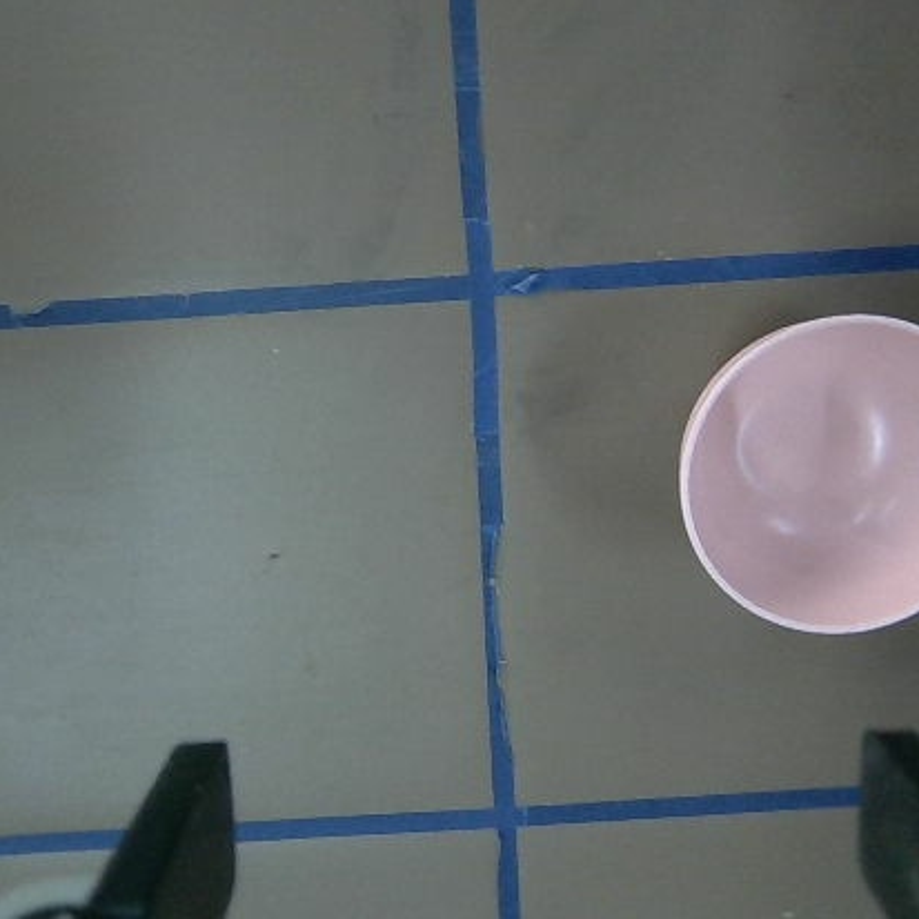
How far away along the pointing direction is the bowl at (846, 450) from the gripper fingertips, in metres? 0.26 m.
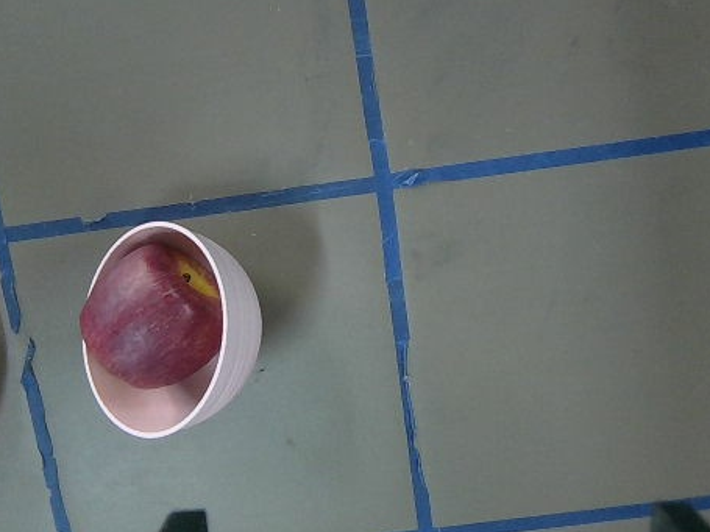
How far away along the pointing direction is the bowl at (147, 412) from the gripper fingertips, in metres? 0.25 m.
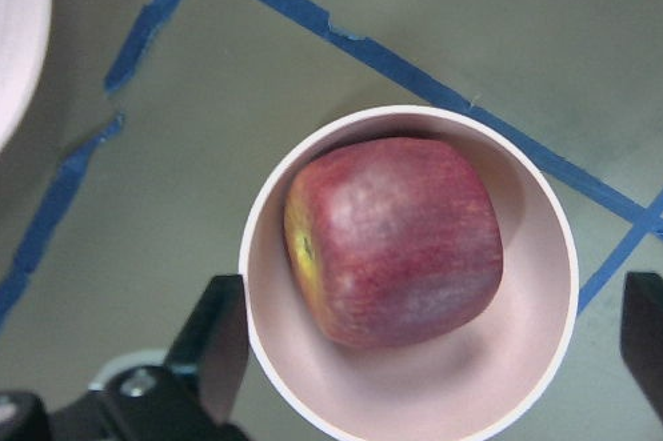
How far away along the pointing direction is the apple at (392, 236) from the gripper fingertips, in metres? 0.04 m.
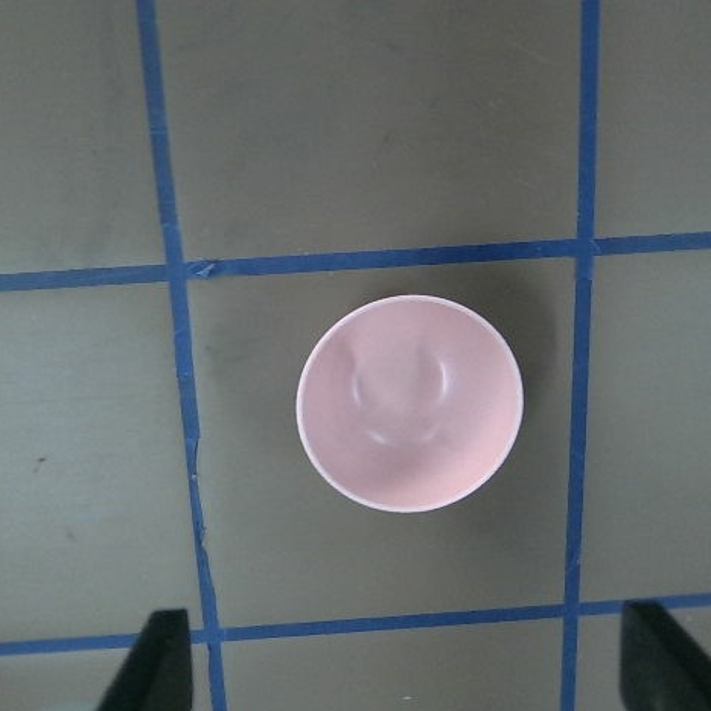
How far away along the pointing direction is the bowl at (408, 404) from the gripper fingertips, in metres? 0.26 m.
